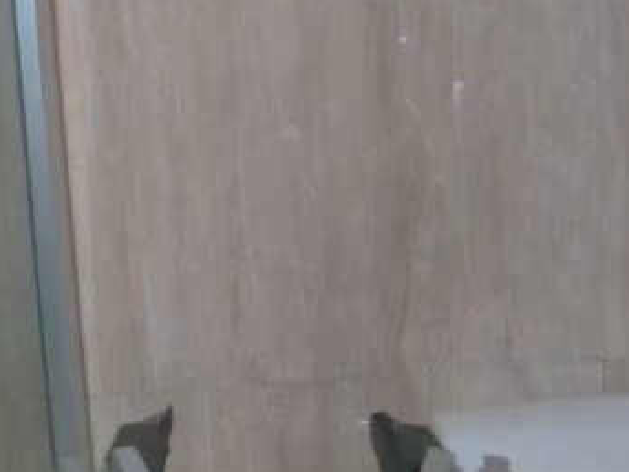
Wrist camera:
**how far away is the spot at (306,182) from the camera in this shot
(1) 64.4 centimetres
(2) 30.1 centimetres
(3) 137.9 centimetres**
(1)

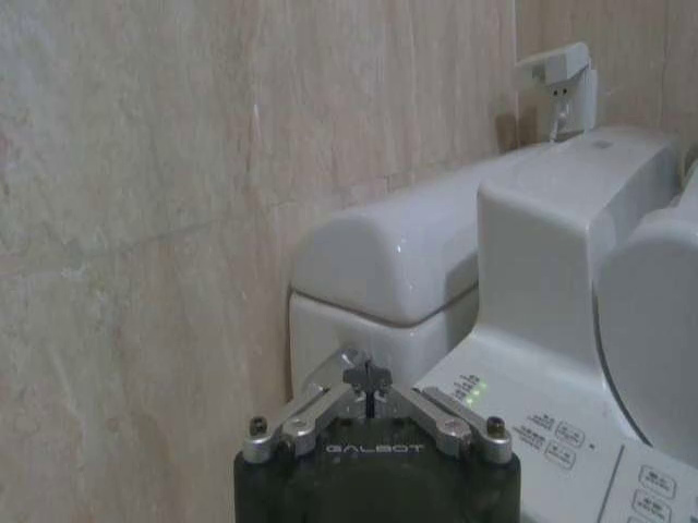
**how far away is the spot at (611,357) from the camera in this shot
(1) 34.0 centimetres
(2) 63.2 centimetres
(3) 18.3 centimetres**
(3)

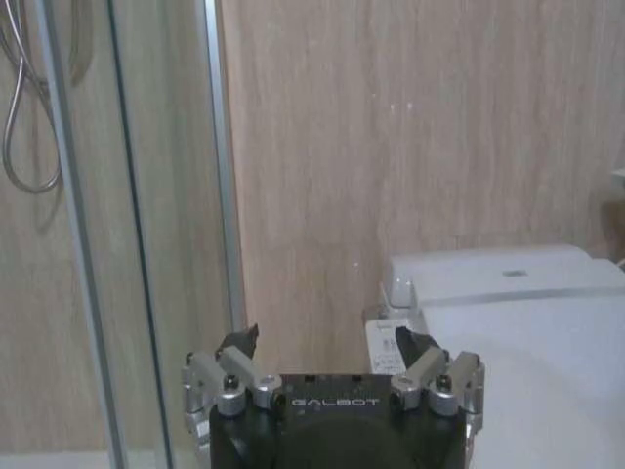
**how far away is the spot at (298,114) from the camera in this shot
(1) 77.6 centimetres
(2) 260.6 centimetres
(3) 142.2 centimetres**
(1)

